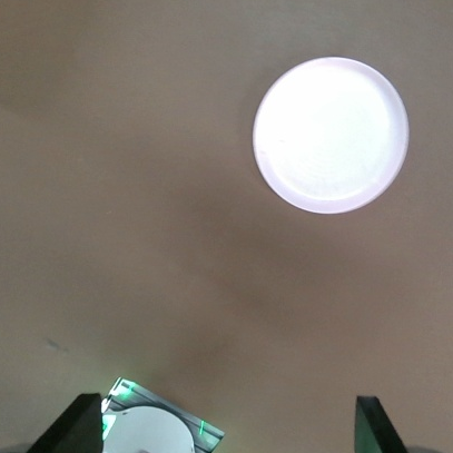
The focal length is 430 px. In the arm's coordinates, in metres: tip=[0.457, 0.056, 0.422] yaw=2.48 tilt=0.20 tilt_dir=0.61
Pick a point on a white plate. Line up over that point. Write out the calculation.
White plate: at (332, 117)
Spot straight below the gripper: (269, 196)
Error right in the image ≈ 0.078 m
Error up in the image ≈ 0.099 m
Image right, in the arm's axes = (cos(yaw), sin(yaw)) = (cos(2.48), sin(2.48)) = (-0.789, 0.614)
Image up, in the arm's axes = (-sin(yaw), cos(yaw)) = (-0.614, -0.789)
Move = error right × image right + error up × image up = 0.078 × (-0.789, 0.614) + 0.099 × (-0.614, -0.789) = (-0.122, -0.030) m
New position = tip + move = (0.457, 0.056) + (-0.122, -0.030) = (0.335, 0.026) m
Length of the move = √((-0.122)² + (-0.030)²) = 0.126 m
Lined up before moving (within 0.02 m)? 0.126 ≥ 0.02, so no
